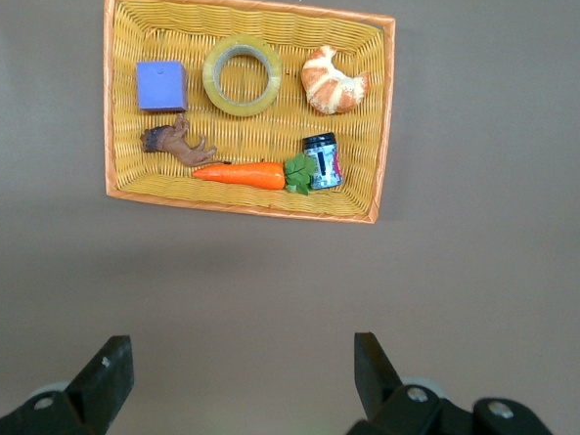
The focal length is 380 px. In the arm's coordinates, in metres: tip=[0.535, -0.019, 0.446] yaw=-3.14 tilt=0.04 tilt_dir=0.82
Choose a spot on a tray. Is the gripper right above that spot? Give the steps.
Tray: pixel (246, 206)
Spot straight below the gripper: (265, 205)
Error right in the image ≈ -0.027 m
Error up in the image ≈ -0.001 m
Image right, in the arm's axes = (cos(yaw), sin(yaw)) = (cos(-3.14), sin(-3.14)) = (-1.000, -0.002)
Image up, in the arm's axes = (-sin(yaw), cos(yaw)) = (0.002, -1.000)
Move = error right · image right + error up · image up = -0.027 · (-1.000, -0.002) + (-0.001) · (0.002, -1.000) = (0.027, 0.001) m
Target = tip + move = (0.535, -0.019) + (0.027, 0.001) = (0.562, -0.018) m
Length of the move = √(0.027² + 0.001²) = 0.027 m
Lined up (within 0.02 m)? 0.027 ≥ 0.02, so no
